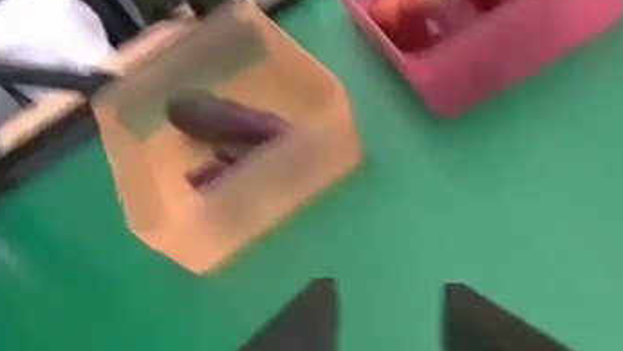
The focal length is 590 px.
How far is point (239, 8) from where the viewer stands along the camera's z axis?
1.990 ft

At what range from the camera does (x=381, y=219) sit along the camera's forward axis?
41.3cm

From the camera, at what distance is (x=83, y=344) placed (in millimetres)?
465

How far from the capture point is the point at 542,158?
1.263 ft

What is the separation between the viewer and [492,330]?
0.267 ft

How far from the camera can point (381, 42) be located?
0.491 metres

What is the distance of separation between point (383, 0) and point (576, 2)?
0.500 feet

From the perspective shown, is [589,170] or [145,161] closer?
[589,170]

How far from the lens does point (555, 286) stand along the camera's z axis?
320 mm

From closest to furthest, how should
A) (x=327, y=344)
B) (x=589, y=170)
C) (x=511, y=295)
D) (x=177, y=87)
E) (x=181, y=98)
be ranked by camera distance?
(x=327, y=344) < (x=511, y=295) < (x=589, y=170) < (x=181, y=98) < (x=177, y=87)

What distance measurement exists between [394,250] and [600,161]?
0.468 ft

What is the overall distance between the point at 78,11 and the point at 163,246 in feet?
7.250

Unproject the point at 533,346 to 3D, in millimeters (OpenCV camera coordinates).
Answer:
(30, 23, 76)

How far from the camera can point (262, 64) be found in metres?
0.636

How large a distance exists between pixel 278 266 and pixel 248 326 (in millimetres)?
49

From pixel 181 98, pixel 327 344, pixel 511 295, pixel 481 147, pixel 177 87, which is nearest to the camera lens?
pixel 327 344

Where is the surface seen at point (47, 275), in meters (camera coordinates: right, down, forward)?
(-0.246, 0.094, 0.555)

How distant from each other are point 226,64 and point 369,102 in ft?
0.623

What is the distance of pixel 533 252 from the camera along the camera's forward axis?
1.119ft

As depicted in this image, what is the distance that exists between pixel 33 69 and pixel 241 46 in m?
0.231

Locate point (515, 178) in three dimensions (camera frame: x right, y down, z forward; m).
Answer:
(0.136, 0.002, 0.384)

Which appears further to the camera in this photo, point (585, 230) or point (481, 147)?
point (481, 147)

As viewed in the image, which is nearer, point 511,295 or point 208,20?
point 511,295
